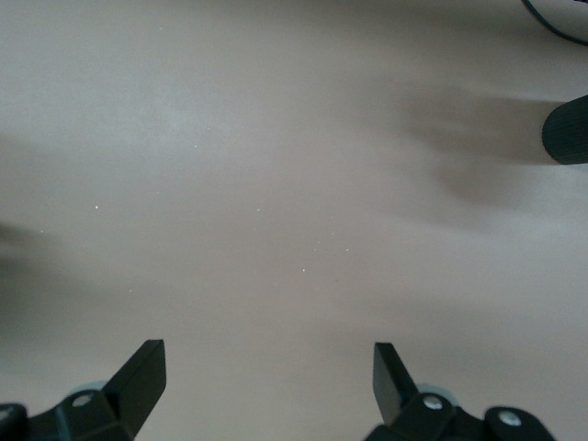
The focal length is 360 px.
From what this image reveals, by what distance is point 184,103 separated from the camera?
56.1cm

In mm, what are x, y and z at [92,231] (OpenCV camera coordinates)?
(-337, 15, 583)

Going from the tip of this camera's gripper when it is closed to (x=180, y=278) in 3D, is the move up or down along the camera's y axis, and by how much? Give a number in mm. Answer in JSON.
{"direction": "down", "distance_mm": 34}

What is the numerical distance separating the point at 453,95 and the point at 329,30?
0.707 feet

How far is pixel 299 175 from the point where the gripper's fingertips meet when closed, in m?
0.422

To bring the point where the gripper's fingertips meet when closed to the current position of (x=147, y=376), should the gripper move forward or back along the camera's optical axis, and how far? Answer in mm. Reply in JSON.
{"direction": "back", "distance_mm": 32}

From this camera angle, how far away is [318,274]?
0.575 meters

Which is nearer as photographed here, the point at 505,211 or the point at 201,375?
the point at 505,211

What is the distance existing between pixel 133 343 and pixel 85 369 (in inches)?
3.90

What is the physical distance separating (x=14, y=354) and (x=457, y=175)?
796 millimetres

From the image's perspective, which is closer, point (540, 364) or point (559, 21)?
point (559, 21)

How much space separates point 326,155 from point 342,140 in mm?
34

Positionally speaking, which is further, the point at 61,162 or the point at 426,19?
the point at 61,162

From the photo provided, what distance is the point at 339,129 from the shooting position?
21.87 inches

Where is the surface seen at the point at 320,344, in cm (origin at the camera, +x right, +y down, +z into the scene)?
(3.9, 20.1, 58.5)

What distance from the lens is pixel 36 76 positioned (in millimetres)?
565

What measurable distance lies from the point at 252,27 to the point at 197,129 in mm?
179

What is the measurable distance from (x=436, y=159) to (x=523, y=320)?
0.297 meters

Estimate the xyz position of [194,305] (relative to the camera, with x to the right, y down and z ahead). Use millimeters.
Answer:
(-169, 138, 587)

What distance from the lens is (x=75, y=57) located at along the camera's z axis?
1.838 feet

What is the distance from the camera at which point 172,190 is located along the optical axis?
0.572 meters

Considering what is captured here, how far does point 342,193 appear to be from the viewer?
1.849ft

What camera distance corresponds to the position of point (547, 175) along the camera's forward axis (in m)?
0.550

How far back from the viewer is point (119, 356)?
599mm

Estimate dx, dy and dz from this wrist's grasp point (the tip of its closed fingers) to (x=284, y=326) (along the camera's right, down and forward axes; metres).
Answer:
(-0.009, 0.113, 0.421)
